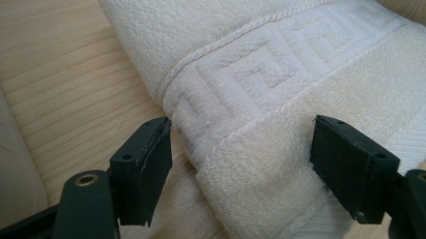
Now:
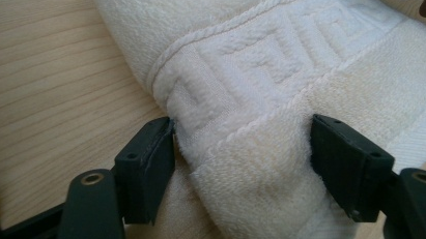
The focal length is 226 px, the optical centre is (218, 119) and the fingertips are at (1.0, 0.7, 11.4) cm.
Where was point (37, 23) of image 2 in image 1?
[70, 54]
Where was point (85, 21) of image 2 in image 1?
[108, 48]
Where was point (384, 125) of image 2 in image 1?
[383, 122]
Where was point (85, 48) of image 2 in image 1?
[109, 71]
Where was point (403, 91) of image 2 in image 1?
[400, 91]
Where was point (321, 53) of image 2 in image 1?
[313, 62]
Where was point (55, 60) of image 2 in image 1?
[85, 84]
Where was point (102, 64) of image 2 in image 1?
[123, 84]
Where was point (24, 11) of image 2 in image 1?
[59, 46]
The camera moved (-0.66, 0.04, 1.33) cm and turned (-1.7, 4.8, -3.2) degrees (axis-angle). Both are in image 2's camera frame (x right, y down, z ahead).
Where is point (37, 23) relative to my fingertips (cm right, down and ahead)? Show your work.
Same point in image 1: (70, 54)
Lens distortion: small
Corrected for the turn = (70, 54) rotated by (1.7, -4.8, 3.2) degrees = (44, 33)
Shift in y = 33 − 23 = 10 px
Pixels from centre = 33 − 119 = -86 px
Depth = (focal length × move down − pixels from centre × move ahead) ÷ shift = (226 × 0.04 − (-86) × 1.33) ÷ 10 = (9.04 − (-114.38)) ÷ 10 = 123.42 ÷ 10 = 12.3 cm
Right of the camera ≈ -10.0 cm
Down from the camera ≈ -5.3 cm
From the fingertips = (right, down, depth) − fingertips = (-10.0, -5.3, 12.3) − (1.0, 0.7, 11.4) = (-11.0, -6.0, 0.9) cm
Between the fingers? no
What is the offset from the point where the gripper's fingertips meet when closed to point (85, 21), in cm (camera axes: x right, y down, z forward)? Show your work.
Same point in image 1: (108, 48)
Lens distortion: small
Corrected for the turn = (108, 48) rotated by (1.7, -4.8, 3.2) degrees = (87, 30)
Shift in y = 30 − 21 = 9 px, too small to triangulate
Depth by eye ≈ 13.6 cm
Right of the camera = (x − centre x) × depth ÷ focal length = (85 − 218) × 13.6 ÷ 226 = -8.0 cm
Down from the camera = (y − centre y) × depth ÷ focal length = (21 − 119) × 13.6 ÷ 226 = -5.9 cm
From the fingertips = (right, down, depth) − fingertips = (-8.0, -5.9, 13.6) − (1.0, 0.7, 11.4) = (-9.0, -6.6, 2.2) cm
Between the fingers? no
